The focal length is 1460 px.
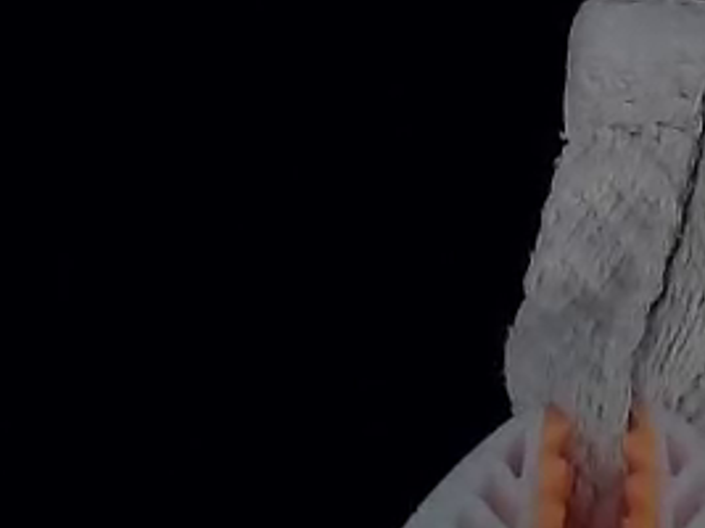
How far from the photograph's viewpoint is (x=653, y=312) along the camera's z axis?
0.523 ft

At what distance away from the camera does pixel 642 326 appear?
0.16m

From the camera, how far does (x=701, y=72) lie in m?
0.17

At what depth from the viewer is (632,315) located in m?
0.16

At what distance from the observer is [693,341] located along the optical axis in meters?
0.16

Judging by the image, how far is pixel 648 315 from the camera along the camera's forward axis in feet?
0.52
